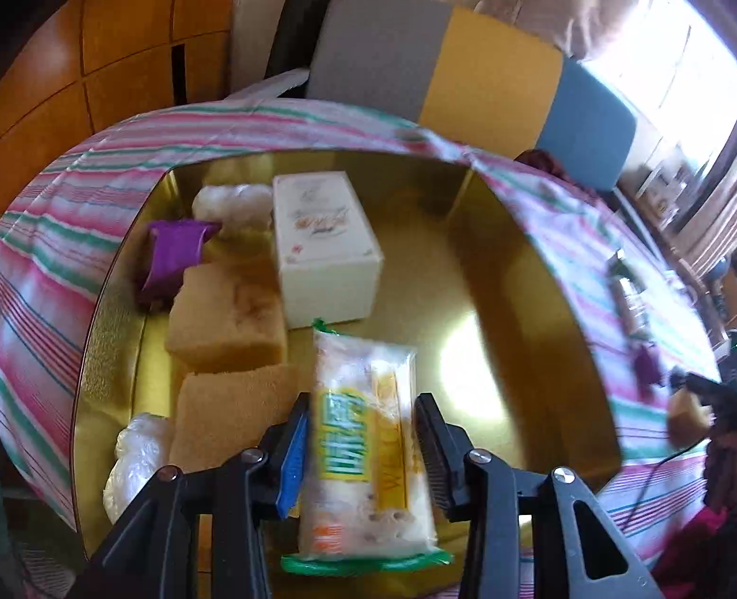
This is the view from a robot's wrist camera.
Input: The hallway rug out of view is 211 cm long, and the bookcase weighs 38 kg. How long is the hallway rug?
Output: The hallway rug is 211 cm long.
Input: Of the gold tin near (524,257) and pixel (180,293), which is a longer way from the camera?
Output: the gold tin near (524,257)
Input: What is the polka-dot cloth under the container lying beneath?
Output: The cloth under the container is striped, not polka-dot, and it lies beneath a gold-coloured container.
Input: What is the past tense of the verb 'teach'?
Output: The past tense of 'teach' is 'taught'.
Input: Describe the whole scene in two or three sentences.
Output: A shiny gold container with rounded corners sits on a striped cloth, holding a white box, tan blocks, a purple wrapped item and white wrapped items. A black gripper grasps a packet with green ends at the front. Behind are wooden panels and a padded panel in grey, yellow and blue, with bright light coming in at the upper right.
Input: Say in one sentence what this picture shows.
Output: A black two-fingered gripper holds a clear packaged item with green ends over a gold-coloured container of assorted objects on a striped cloth.
